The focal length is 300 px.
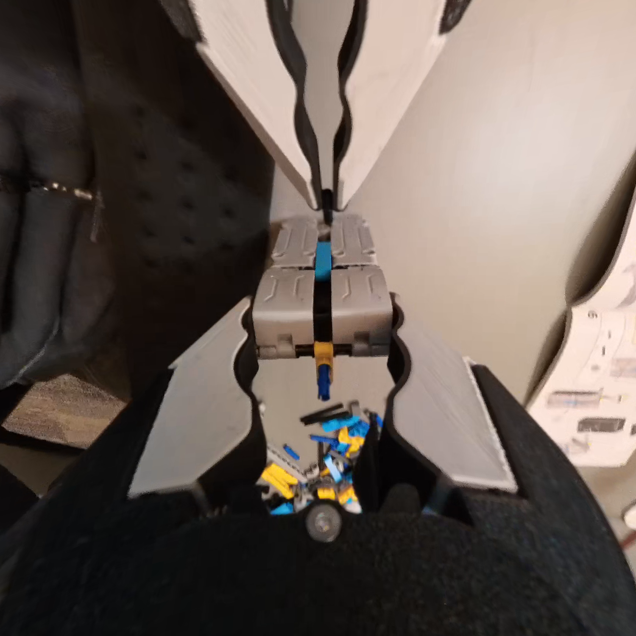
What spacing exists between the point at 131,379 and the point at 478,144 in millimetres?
308

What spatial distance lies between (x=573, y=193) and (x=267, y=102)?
0.706 ft

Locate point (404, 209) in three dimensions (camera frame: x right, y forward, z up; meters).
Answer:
(0.060, 0.210, 0.074)

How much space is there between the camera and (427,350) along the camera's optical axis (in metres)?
0.096

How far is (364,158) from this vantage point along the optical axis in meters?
0.105

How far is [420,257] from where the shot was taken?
0.738ft

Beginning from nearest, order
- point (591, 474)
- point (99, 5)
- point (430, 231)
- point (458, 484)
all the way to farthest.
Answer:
point (458, 484) < point (99, 5) < point (430, 231) < point (591, 474)

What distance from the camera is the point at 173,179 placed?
186 millimetres

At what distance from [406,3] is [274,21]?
1.21 inches

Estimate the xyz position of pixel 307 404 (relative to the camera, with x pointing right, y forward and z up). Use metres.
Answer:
(-0.009, 0.298, -0.087)

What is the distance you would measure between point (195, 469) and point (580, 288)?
286mm

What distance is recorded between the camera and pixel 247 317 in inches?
4.67

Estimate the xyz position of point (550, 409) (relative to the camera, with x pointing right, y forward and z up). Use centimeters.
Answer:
(21.9, 27.7, -8.7)

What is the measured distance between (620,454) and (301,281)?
402 mm

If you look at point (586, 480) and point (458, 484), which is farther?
point (586, 480)

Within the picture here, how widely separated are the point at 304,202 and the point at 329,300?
107 mm

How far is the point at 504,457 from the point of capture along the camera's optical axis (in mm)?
63

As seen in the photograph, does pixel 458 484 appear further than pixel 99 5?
No

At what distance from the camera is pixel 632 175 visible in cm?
19.2

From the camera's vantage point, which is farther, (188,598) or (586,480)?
(586,480)

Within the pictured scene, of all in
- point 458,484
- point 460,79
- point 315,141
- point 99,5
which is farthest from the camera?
point 460,79

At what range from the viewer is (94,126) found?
173mm

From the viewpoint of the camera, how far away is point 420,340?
0.100 m
